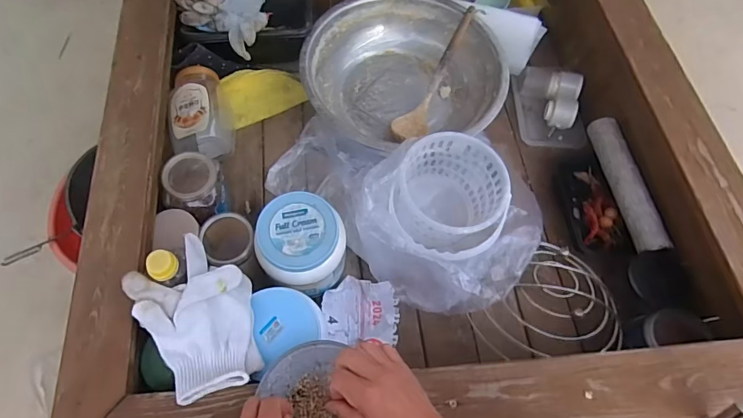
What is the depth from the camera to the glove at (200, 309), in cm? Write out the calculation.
Opposite edges: (184, 235), (254, 372)
Actual size across the view ≈ 19.0 cm
Size in the image = √((254 − 184)² + (372 − 235)²) = 154 px
Focal length ≈ 440 px
Distance = focal length × actual size / size in the image = 440 × 19.0 / 154 = 54.3 cm
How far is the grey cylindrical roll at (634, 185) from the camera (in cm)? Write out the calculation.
Opposite edges: (597, 118), (655, 250)
Actual size across the view ≈ 24.5 cm
Size in the image = √((655 − 597)² + (250 − 118)²) = 144 px
Distance = focal length × actual size / size in the image = 440 × 24.5 / 144 = 74.9 cm
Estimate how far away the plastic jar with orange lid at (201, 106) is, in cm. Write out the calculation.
Opposite edges: (202, 66), (202, 154)
Actual size across the view ≈ 16.8 cm
Size in the image = 154 − 66 = 88 px
Distance = focal length × actual size / size in the image = 440 × 16.8 / 88 = 84.0 cm
